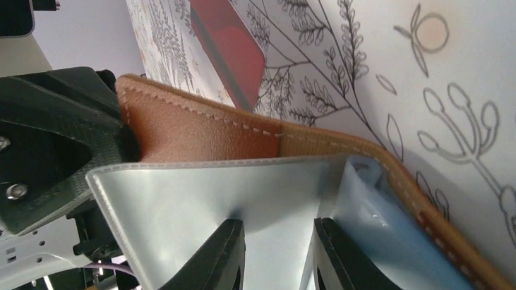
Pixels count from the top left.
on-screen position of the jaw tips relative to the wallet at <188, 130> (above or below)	below
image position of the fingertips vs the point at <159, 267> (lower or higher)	higher
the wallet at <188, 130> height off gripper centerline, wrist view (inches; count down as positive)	-1.2
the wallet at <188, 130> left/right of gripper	left
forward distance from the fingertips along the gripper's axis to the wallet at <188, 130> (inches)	0.5
